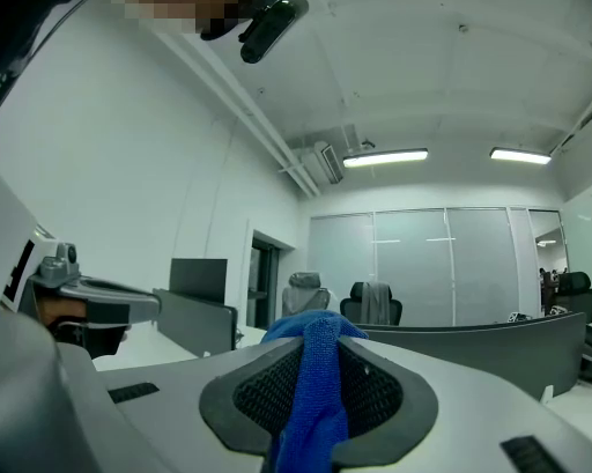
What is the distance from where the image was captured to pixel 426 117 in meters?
1.955

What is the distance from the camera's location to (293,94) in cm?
210.0

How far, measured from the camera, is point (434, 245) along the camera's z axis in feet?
6.946

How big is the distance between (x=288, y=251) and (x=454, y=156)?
139.09 inches

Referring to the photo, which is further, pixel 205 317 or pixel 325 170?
pixel 325 170

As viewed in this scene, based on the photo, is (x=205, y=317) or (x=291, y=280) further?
(x=291, y=280)

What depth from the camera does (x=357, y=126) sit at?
250.1 centimetres

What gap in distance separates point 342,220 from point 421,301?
5.955ft

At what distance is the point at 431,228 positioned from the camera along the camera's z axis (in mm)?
2197

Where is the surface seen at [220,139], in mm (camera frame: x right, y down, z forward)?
(-858, -1080, 1802)

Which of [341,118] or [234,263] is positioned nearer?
[234,263]

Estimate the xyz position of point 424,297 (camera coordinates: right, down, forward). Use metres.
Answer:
(1.839, 0.866, 2.000)

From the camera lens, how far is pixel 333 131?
266.7 cm

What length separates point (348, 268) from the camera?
2671 millimetres

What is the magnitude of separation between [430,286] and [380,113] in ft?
8.496

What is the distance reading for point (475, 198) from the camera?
1.924 m

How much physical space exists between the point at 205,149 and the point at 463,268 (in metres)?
3.576

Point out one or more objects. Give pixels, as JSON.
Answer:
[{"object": "cloth", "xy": [313, 421]}]
